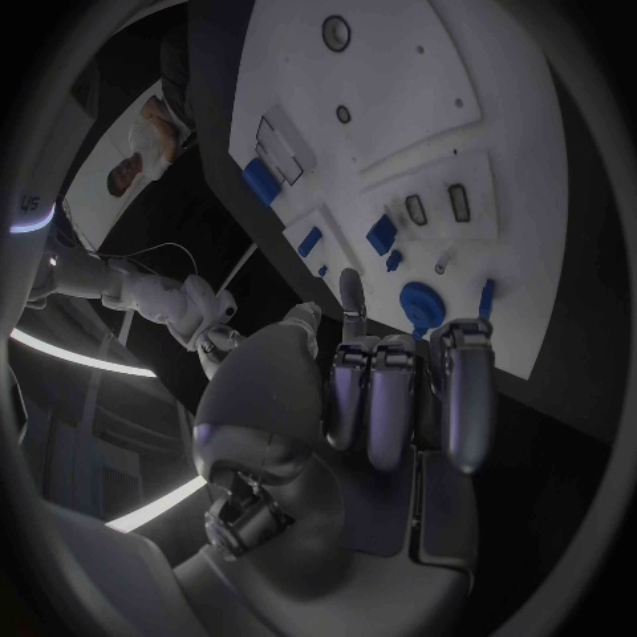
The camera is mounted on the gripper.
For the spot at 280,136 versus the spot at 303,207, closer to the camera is the spot at 280,136.
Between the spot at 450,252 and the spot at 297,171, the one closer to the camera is the spot at 450,252.
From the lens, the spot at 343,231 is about 223 mm away.
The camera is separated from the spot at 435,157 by 88 mm.
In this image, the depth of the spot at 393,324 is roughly 290 mm.
